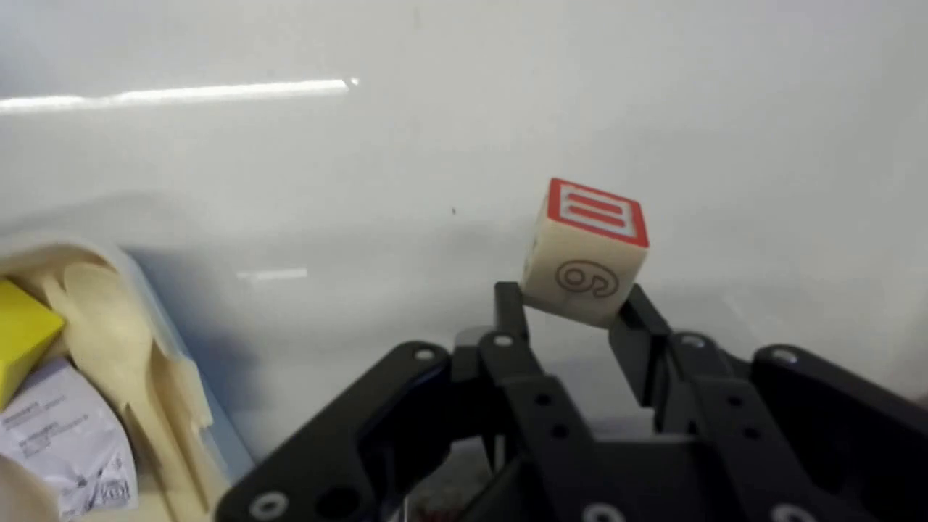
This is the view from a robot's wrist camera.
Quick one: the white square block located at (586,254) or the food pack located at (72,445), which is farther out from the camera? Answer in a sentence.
Of the food pack located at (72,445) and the white square block located at (586,254), the more remote from the camera is the food pack.

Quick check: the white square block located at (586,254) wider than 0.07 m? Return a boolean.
false

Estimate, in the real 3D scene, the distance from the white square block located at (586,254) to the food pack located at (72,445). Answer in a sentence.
Going straight from the white square block located at (586,254) to the food pack located at (72,445) covers 0.251 m.

